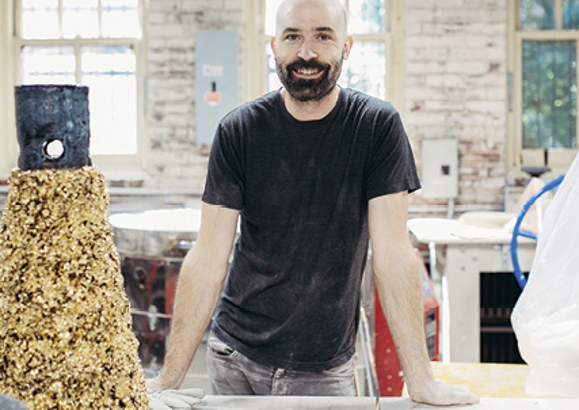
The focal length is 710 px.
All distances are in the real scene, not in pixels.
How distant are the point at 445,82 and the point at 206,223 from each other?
337 centimetres

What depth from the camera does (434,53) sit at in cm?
471

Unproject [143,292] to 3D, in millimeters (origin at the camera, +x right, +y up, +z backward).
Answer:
(-570, -340, -2795)

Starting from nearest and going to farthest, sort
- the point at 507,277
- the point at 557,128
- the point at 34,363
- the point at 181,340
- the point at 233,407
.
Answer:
the point at 34,363 → the point at 233,407 → the point at 181,340 → the point at 507,277 → the point at 557,128

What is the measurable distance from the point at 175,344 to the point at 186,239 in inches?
49.8

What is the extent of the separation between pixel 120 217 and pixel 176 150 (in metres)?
1.65

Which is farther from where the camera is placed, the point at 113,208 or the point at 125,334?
the point at 113,208

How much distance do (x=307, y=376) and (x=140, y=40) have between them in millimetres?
3726

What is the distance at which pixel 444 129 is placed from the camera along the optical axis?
4.74 metres

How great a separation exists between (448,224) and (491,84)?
119 centimetres

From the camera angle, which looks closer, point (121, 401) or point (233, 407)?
point (121, 401)

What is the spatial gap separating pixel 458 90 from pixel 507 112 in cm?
39

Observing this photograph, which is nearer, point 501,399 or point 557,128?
point 501,399

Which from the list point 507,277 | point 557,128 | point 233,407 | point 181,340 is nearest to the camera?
point 233,407

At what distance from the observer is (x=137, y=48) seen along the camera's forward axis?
16.3 ft

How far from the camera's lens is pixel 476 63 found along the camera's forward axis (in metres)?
4.70

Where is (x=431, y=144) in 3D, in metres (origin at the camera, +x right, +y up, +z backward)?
(0.94, 0.40, -4.69)

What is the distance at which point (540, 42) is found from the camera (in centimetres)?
482

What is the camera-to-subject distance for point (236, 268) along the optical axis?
184 cm

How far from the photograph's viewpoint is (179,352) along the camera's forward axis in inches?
59.8

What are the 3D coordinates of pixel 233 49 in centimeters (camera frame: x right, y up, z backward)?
(-37, 104, -475)

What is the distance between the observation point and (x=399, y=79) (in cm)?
481

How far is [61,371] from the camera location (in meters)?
0.70
